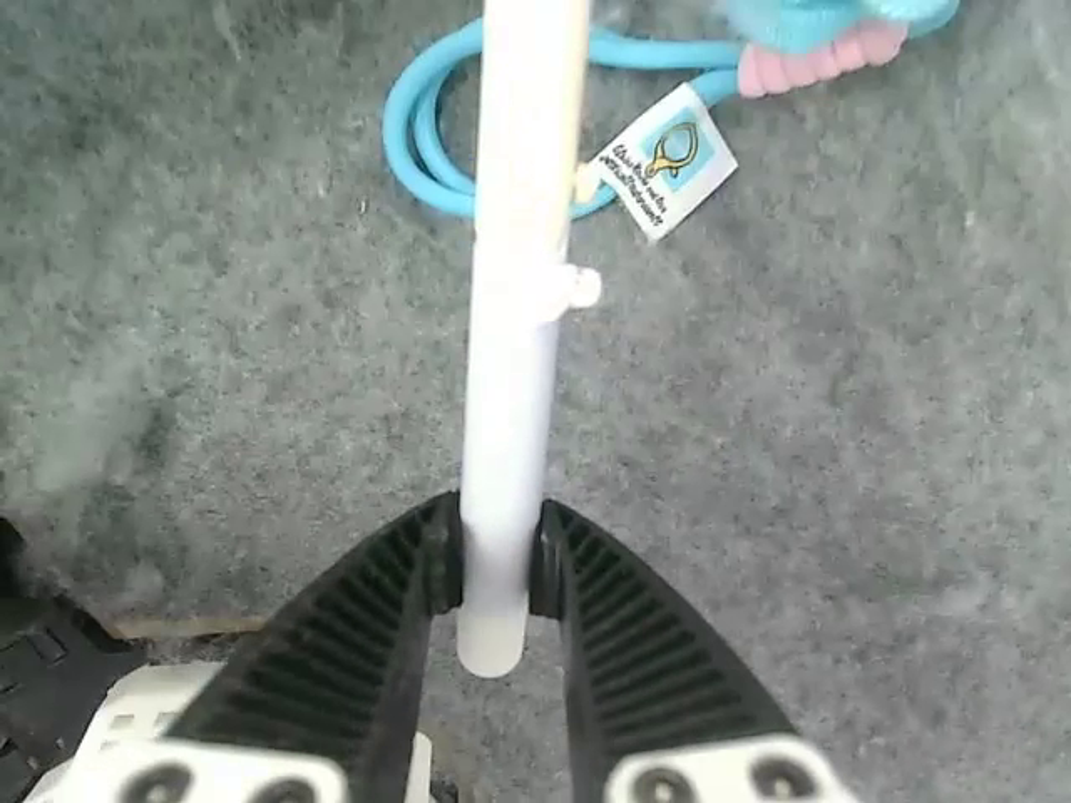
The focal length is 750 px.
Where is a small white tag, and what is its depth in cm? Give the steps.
Position in the image: (671, 158)
Edges: (621, 200), (715, 125)
Apparent size = sqrt((715 - 621)^2 + (200 - 125)^2) = 120 px
True size ≈ 3.0 cm
Distance = focal length * true size / apparent size = 750 * 3.0 / 120 = 18.8 cm
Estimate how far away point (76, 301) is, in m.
0.183
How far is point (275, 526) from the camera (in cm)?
20.3
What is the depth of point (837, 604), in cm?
22.8
